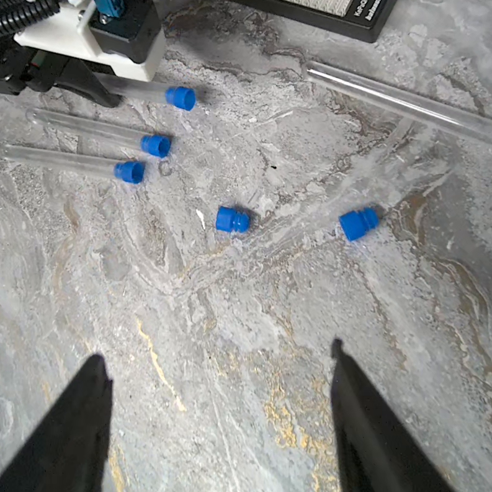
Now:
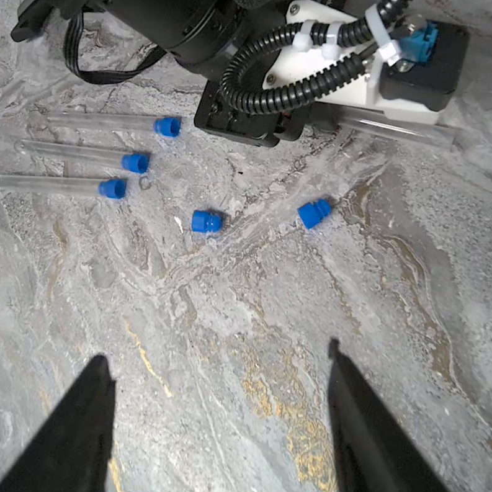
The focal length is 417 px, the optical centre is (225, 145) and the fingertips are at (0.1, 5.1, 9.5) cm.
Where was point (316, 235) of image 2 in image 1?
[359, 248]
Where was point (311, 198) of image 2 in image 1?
[355, 205]
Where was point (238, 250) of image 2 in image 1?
[267, 256]
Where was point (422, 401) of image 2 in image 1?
[476, 458]
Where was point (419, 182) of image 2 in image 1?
[487, 199]
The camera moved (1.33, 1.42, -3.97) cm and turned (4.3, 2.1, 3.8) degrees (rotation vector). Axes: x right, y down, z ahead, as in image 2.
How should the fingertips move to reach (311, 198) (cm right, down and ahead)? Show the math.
In image 1: (355, 205)
Lens distortion: small
With the camera's turn undone = (355, 205) rotated by (-4.3, -2.1, -3.8) degrees = (345, 228)
Parallax in x = 345 - 311 = 34 px
Pixels from centre = 345 - 225 = 120 px
Depth = (focal length * move right - pixels from centre * move ahead) / parallax = (417 * 1.33 - 120 * (-3.97)) / 34 = (554.61 - (-476.4)) / 34 = 1031.01 / 34 = 30.3 cm
Right of the camera: about 6.2 cm
Down from the camera: about 3.6 cm
Offset = (right, down, depth) - fingertips = (6.2, 3.6, 30.3) - (0.1, 5.1, 9.5) = (6.1, -1.5, 20.8) cm
Between the fingers? no
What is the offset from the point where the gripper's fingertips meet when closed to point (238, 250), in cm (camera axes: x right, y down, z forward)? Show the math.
In image 1: (267, 256)
Lens distortion: small
With the camera's turn undone = (267, 256) rotated by (-4.3, -2.1, -3.8) degrees = (261, 287)
Parallax in y = 287 - 250 = 37 px
Pixels from centre = 287 - 145 = 142 px
Depth = (focal length * move down - pixels from centre * move ahead) / parallax = (417 * 1.42 - 142 * (-3.97)) / 37 = (592.14 - (-563.74)) / 37 = 1155.88 / 37 = 31.2 cm
Right of the camera: about 1.0 cm
Down from the camera: about 7.4 cm
Offset = (right, down, depth) - fingertips = (1.0, 7.4, 31.2) - (0.1, 5.1, 9.5) = (0.9, 2.3, 21.7) cm
Between the fingers? no
